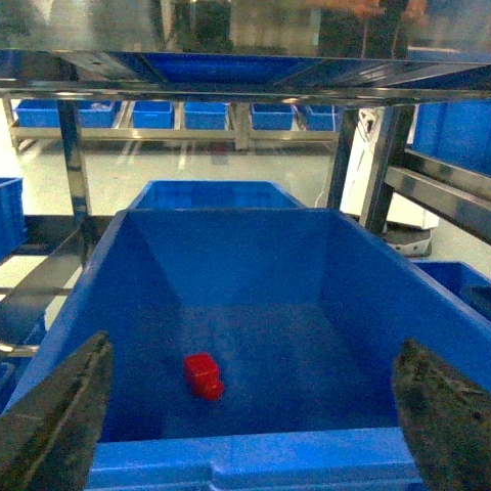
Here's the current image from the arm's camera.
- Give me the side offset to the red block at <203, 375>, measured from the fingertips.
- left by 2.5 centimeters
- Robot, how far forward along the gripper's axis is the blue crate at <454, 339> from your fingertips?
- 19.4 centimeters
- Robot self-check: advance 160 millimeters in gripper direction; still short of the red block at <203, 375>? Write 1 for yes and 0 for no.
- 1
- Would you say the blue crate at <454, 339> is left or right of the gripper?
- right
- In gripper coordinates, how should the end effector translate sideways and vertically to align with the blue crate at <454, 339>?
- right by 19.6 centimeters; down by 17.0 centimeters
